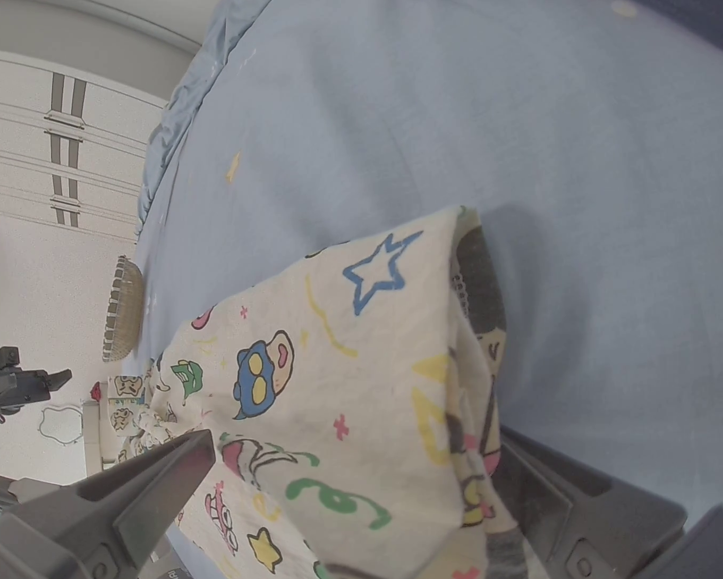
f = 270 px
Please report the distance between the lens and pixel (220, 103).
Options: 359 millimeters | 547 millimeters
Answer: 359 millimeters
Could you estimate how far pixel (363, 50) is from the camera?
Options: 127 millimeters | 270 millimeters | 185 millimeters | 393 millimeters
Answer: 127 millimeters
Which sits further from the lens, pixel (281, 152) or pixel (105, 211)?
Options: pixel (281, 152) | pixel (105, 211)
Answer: pixel (105, 211)
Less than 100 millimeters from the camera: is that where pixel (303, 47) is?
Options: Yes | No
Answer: No
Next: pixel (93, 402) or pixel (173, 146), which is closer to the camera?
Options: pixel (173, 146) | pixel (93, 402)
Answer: pixel (173, 146)
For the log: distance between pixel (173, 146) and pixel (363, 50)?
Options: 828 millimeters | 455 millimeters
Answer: 828 millimeters
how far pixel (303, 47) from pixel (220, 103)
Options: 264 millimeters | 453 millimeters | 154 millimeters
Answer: 264 millimeters
